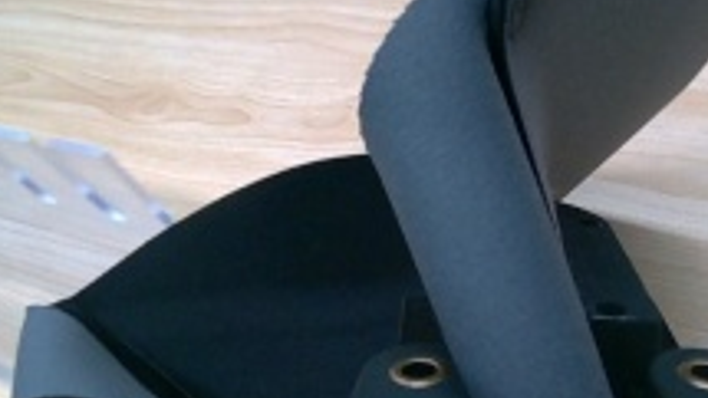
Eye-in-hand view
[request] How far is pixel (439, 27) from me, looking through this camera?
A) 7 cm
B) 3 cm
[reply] A) 7 cm
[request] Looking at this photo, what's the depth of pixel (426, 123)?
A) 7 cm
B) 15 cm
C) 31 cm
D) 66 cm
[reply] A) 7 cm
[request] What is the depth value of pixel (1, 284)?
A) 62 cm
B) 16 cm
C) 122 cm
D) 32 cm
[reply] D) 32 cm
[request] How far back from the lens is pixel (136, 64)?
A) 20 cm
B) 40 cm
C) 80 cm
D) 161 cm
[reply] B) 40 cm
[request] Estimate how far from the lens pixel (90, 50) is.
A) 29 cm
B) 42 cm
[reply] B) 42 cm
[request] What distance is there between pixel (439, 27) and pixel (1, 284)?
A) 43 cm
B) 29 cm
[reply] B) 29 cm
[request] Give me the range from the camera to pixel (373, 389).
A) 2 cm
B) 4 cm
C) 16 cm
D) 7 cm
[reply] D) 7 cm
